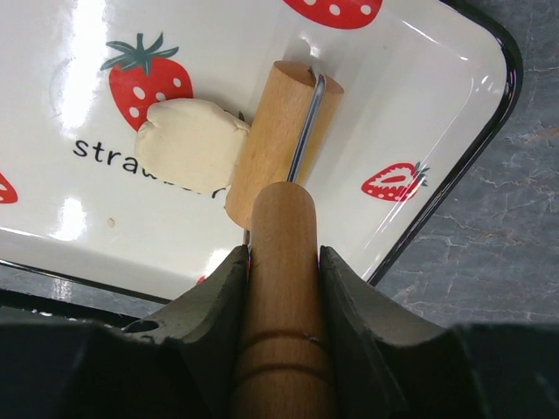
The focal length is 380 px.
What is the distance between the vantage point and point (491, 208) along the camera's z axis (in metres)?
0.281

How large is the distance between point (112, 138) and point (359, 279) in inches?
7.50

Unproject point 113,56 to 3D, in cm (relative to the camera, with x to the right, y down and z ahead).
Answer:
(-9.0, -8.3, 20.6)

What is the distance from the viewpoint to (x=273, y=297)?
0.111m

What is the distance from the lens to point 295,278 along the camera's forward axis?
11.7cm

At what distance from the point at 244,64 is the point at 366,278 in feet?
0.637

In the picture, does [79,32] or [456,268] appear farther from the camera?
[456,268]

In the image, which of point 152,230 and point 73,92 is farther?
point 152,230

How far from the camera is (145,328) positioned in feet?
0.239

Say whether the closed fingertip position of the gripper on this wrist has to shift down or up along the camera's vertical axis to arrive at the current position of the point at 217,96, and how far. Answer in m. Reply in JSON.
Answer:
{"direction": "up", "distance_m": 0.084}

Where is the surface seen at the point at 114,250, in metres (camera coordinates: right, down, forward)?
(-0.122, 0.031, 0.283)

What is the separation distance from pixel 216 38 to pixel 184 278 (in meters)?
0.182

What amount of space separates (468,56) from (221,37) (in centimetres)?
14.0

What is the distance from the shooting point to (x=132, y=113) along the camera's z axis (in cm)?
22.5

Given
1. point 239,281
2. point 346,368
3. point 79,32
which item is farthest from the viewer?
point 79,32

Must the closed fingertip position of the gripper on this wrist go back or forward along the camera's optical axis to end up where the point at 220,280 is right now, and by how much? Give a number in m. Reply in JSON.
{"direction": "back", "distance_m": 0.043}

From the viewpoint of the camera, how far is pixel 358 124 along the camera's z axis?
9.27 inches

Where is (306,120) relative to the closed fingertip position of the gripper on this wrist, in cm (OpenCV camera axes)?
(1.1, -6.3, 4.0)

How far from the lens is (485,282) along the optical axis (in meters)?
0.328

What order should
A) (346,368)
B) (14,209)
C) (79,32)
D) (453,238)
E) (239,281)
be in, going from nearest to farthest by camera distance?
(346,368)
(239,281)
(79,32)
(14,209)
(453,238)

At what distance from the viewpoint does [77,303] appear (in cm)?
31.7

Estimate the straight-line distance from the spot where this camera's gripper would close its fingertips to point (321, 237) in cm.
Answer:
13.9

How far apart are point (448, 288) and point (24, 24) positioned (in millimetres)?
353

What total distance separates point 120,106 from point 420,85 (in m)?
0.177

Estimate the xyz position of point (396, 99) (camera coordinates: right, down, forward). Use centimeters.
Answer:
(7.1, -6.7, 22.7)

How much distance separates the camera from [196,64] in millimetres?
211

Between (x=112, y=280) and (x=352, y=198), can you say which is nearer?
(x=352, y=198)
